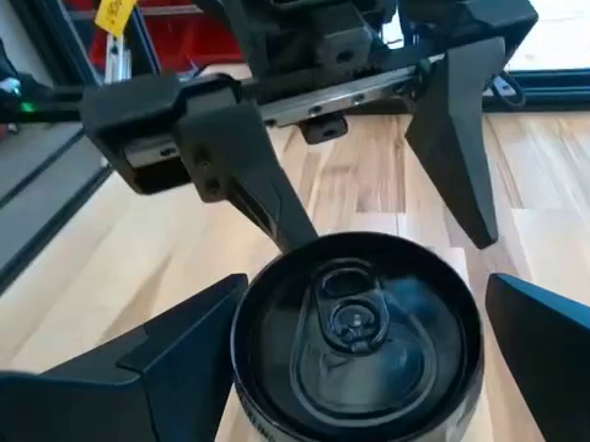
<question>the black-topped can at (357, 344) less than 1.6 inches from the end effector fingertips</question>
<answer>Yes</answer>
